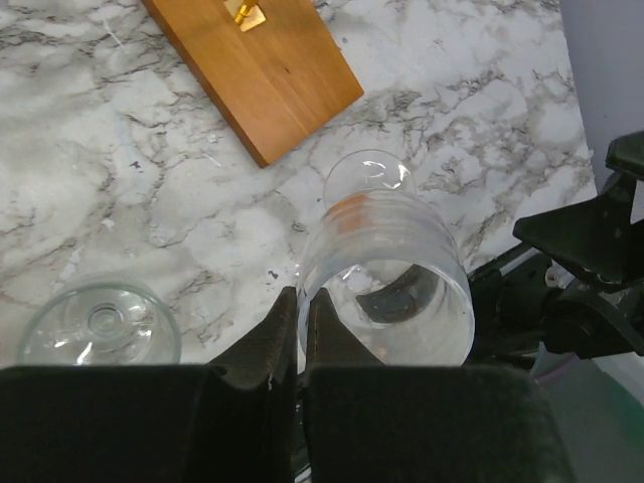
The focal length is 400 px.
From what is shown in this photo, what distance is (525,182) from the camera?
1.654 ft

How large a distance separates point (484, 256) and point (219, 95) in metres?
0.343

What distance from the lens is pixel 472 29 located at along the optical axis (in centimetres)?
45.6

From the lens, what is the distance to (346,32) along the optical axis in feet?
1.227

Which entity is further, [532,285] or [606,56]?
[606,56]

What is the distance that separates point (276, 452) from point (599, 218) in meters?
0.291

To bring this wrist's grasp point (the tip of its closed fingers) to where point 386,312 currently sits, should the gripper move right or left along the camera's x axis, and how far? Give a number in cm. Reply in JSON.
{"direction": "right", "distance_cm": 3.3}

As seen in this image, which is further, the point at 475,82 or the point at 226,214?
the point at 475,82

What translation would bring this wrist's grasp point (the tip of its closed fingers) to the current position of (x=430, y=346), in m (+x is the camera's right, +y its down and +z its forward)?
(0.047, 0.020, 0.003)

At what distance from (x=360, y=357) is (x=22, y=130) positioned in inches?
11.30

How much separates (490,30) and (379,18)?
0.168 m

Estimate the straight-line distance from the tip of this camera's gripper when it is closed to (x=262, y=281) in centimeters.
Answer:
19.3

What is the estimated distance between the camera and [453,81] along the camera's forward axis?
0.441 meters

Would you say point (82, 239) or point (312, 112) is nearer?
point (82, 239)

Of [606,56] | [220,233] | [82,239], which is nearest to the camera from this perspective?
[82,239]

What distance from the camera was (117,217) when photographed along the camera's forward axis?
283mm

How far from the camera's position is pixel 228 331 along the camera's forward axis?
1.060 feet

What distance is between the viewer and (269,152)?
316 mm

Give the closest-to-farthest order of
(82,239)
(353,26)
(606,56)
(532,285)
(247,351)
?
1. (247,351)
2. (82,239)
3. (353,26)
4. (532,285)
5. (606,56)

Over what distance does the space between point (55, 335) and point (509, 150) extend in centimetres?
49.6

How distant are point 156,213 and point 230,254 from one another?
0.065 metres

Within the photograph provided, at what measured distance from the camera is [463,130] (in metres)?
0.449

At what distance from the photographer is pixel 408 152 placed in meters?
0.411

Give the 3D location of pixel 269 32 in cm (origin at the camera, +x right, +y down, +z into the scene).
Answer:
(-4.5, -17.2, 31.4)

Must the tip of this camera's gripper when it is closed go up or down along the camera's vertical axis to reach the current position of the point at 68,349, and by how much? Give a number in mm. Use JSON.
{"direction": "down", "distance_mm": 29}

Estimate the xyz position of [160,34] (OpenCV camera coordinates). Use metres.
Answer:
(-0.125, -0.160, 0.295)

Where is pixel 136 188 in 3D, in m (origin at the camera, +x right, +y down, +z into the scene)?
(-0.139, -0.042, 0.289)
